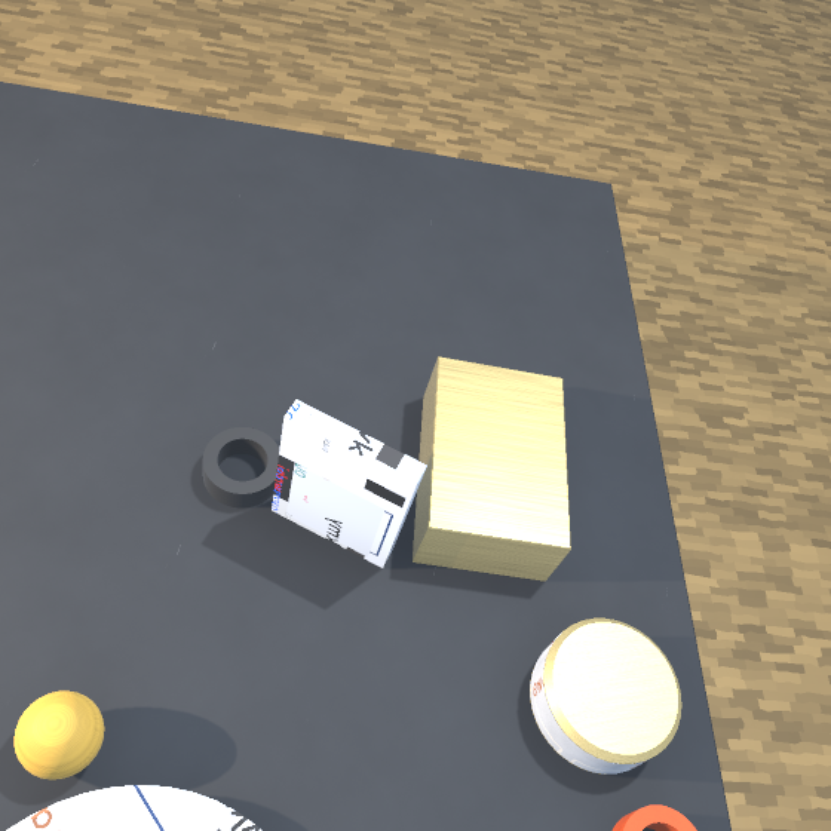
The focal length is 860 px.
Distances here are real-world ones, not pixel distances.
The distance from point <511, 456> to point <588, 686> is 14.9 cm.
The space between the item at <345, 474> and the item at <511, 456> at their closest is 1.4 cm.
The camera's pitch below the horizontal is 54 degrees.
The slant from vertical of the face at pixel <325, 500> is 0 degrees.
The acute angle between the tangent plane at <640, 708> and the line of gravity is 90 degrees.
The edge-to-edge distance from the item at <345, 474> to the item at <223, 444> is 0.5 cm.
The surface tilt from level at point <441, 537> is 89 degrees.
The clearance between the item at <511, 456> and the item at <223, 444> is 9.3 cm.
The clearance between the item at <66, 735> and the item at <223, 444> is 14.4 cm.
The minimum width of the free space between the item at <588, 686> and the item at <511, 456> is 3.9 cm.
